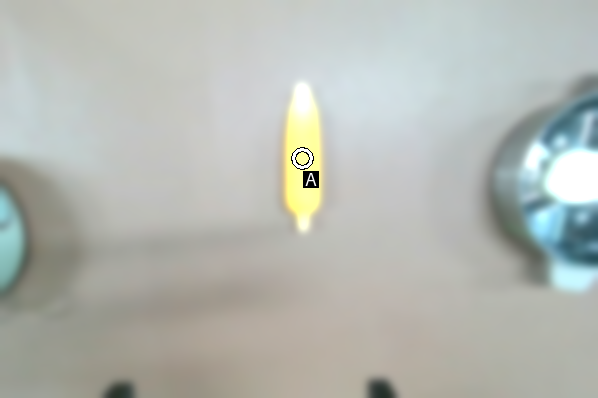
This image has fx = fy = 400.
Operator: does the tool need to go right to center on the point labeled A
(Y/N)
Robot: Y
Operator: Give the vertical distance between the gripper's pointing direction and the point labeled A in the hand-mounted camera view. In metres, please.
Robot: Up: 0.132 m
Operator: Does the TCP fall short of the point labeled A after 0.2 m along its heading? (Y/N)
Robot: Y
